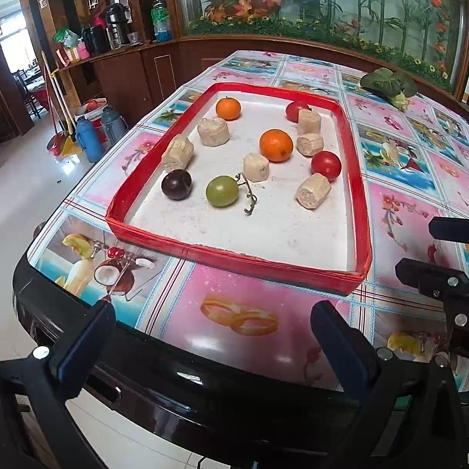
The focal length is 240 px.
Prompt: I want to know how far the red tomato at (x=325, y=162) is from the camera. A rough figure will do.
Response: Approx. 0.20 m

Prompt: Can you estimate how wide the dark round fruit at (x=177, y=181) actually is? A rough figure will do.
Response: Approx. 0.03 m

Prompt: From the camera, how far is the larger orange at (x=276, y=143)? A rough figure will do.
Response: Approx. 0.22 m

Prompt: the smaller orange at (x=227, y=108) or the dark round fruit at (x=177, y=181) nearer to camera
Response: The dark round fruit

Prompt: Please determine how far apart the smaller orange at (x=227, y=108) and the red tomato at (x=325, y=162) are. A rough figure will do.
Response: Approx. 0.16 m

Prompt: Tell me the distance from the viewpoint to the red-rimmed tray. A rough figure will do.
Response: Approx. 0.21 m

